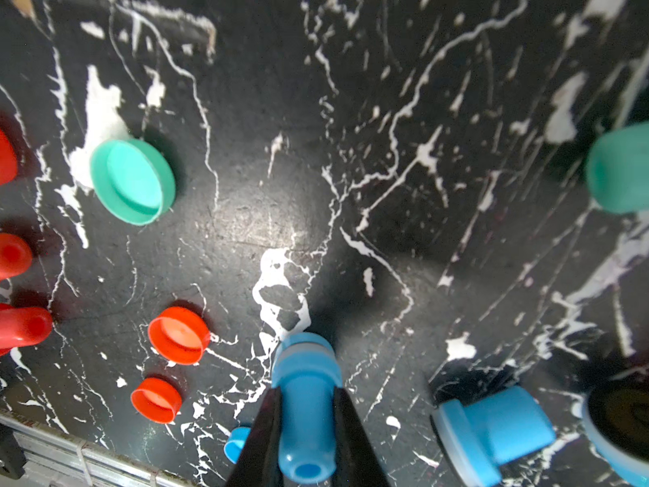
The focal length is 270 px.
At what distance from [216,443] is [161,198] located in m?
0.150

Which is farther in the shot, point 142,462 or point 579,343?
point 142,462

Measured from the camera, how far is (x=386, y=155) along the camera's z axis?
80mm

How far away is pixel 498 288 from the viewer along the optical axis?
9.2 centimetres

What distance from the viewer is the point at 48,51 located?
81 millimetres

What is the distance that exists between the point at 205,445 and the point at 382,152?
0.190m

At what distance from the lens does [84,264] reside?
0.116 metres

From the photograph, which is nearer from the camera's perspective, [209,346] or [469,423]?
[469,423]

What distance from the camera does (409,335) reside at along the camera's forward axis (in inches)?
4.15

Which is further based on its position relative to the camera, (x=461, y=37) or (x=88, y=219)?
(x=88, y=219)

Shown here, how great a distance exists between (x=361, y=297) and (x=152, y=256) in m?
0.086

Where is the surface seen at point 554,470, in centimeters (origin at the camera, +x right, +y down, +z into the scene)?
(10.2, 9.5, 12.5)

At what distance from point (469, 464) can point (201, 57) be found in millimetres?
147

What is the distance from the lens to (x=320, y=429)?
0.076m

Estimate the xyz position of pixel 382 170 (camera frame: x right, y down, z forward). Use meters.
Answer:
(0.017, -0.020, 0.082)

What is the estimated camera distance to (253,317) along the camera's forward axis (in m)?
0.114

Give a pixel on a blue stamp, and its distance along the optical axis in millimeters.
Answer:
(307, 362), 92 millimeters

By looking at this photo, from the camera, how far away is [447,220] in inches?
3.35
